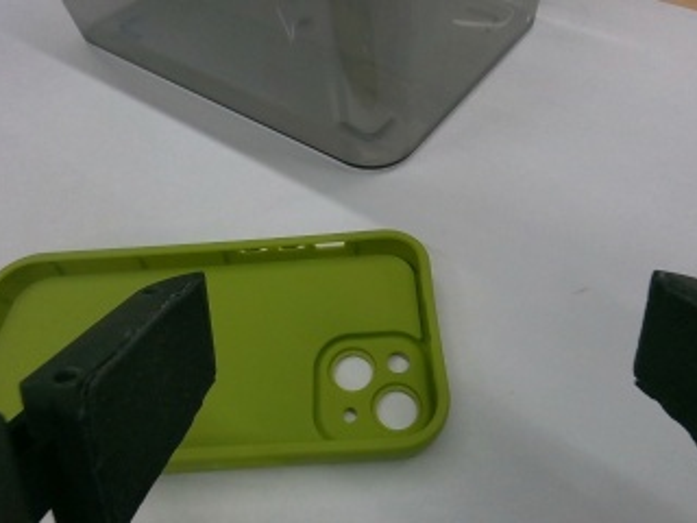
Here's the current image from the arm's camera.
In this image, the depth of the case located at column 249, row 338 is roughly 0.16 m.
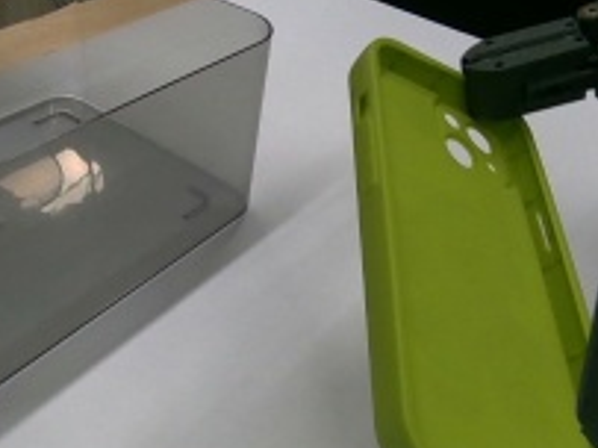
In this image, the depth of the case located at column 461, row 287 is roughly 0.20 m.
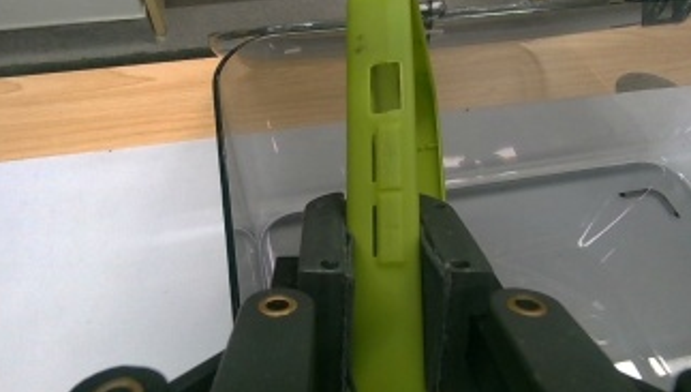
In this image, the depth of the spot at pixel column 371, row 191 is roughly 0.10 m.
